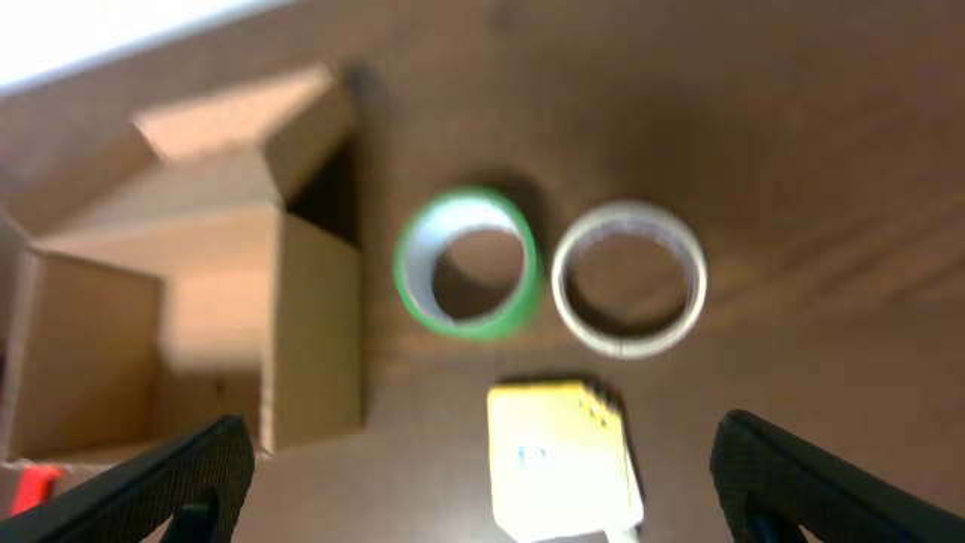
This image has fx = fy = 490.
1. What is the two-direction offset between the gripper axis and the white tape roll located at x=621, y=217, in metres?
0.091 metres right and 0.029 metres down.
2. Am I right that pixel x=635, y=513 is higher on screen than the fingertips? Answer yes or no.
No.
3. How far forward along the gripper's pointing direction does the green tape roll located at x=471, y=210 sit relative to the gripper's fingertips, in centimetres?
22.6 centimetres.
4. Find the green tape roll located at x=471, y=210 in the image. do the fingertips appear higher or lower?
Lower.
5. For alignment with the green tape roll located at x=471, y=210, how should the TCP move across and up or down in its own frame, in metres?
0.006 metres left and 0.024 metres down.
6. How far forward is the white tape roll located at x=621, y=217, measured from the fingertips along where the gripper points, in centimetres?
22.8 centimetres.
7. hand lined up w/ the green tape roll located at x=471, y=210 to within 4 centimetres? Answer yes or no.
Yes.
